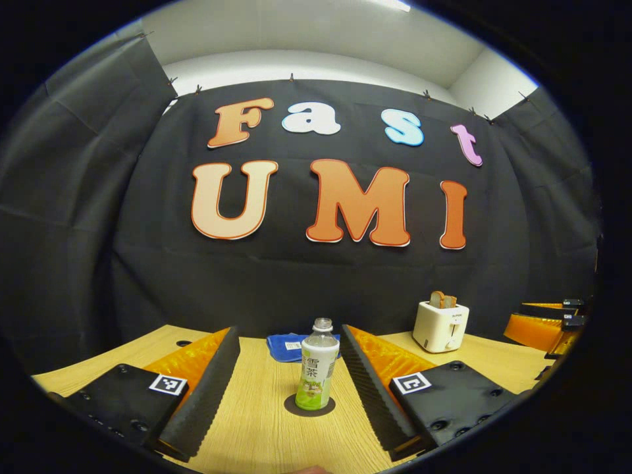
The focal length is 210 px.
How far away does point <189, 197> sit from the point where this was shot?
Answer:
Approximately 63.3 cm.
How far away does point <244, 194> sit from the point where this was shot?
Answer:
Approximately 65.0 cm.
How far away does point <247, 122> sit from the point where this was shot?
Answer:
Approximately 76.6 cm.
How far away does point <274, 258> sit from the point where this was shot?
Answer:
Approximately 62.0 cm.
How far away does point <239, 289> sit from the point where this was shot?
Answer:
Approximately 60.1 cm.
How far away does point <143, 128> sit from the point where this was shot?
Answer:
Approximately 61.0 cm.
